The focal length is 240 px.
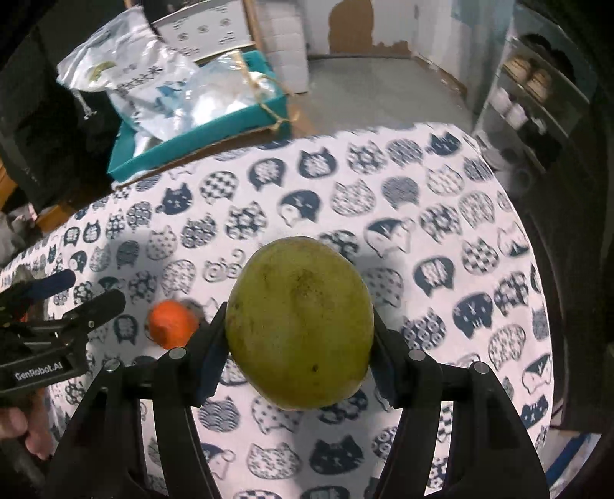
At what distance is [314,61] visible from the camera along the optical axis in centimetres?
109.9

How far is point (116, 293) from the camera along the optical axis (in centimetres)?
12.7

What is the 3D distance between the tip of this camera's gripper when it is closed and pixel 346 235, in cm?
10.2

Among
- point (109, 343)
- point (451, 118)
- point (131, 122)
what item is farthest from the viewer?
point (451, 118)

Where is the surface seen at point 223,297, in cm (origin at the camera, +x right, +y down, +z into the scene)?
(-6.5, 4.4, 20.2)

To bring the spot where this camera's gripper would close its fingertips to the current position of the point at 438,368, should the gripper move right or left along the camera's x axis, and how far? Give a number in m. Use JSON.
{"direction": "right", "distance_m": 0.048}

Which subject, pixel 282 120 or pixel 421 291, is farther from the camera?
pixel 282 120

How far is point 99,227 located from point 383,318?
35.1 cm

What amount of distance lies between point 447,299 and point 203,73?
1.518ft

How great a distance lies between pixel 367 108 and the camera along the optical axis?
0.85 m

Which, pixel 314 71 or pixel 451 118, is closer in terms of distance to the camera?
pixel 451 118

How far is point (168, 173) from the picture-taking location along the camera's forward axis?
23.9 centimetres

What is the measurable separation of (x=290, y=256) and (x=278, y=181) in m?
0.15

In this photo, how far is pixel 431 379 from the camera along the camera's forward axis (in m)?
0.06

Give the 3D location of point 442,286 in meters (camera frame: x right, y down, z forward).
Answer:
(0.124, 0.032, 0.173)

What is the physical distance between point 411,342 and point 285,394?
5.27 inches

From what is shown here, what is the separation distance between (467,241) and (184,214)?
28.3cm

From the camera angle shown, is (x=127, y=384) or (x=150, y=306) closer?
(x=127, y=384)

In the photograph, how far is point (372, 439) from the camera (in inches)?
5.25

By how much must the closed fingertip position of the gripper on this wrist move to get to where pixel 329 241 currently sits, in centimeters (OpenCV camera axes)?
(2.7, -4.3, 7.9)

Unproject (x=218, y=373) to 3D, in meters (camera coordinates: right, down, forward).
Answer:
(-0.031, 0.050, 0.081)

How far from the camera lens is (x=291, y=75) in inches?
32.58

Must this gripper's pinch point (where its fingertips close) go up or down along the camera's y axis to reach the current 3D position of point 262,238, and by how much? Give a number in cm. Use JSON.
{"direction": "up", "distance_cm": 4.5}

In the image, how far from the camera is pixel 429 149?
0.706ft

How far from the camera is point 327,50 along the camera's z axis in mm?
1060

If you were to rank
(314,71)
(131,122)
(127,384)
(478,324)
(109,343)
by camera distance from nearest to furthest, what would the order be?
1. (127,384)
2. (478,324)
3. (109,343)
4. (131,122)
5. (314,71)

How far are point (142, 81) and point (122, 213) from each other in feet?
1.00
